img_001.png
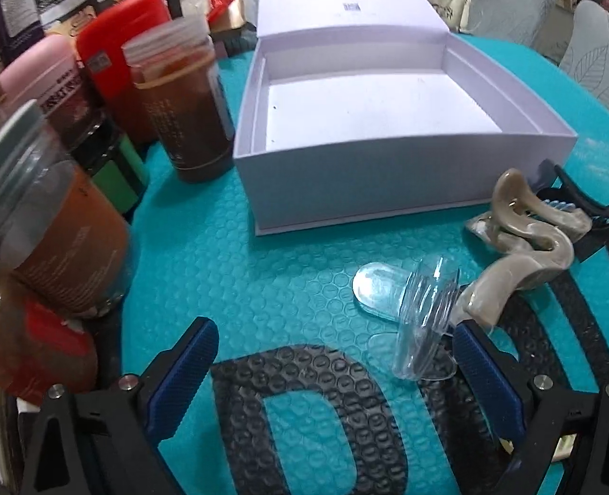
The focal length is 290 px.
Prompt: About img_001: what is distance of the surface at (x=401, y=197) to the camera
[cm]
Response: 16.0 cm

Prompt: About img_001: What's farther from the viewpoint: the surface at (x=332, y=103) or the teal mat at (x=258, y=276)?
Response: the surface at (x=332, y=103)

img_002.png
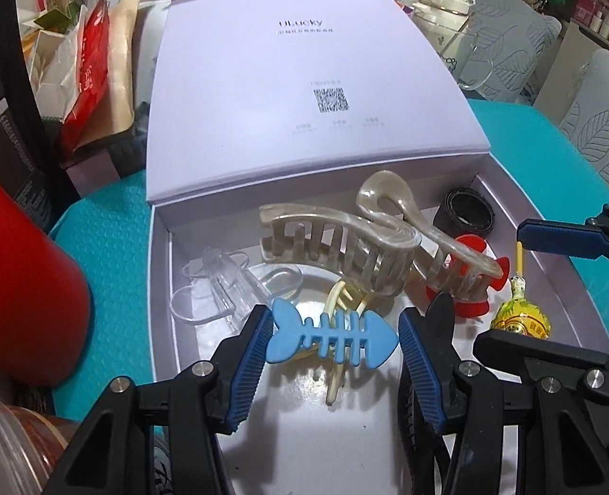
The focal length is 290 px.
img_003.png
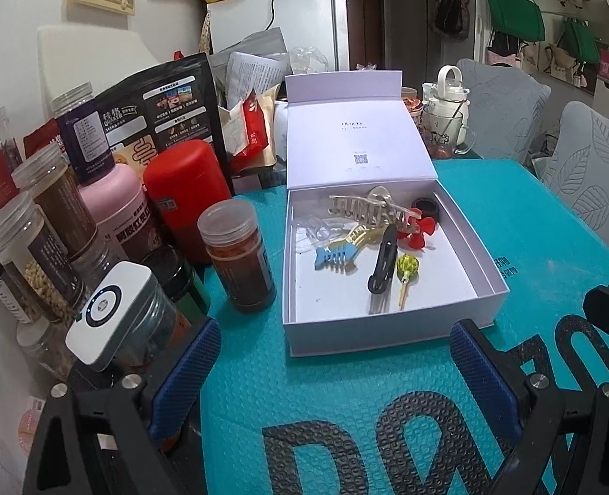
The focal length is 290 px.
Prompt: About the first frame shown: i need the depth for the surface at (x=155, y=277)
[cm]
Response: 17.1 cm

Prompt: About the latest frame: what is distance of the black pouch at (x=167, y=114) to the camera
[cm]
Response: 36.1 cm

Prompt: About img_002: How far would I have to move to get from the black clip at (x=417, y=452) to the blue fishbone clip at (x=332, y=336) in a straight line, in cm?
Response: 7.2 cm

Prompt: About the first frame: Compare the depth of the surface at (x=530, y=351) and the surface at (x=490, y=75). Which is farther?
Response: the surface at (x=490, y=75)

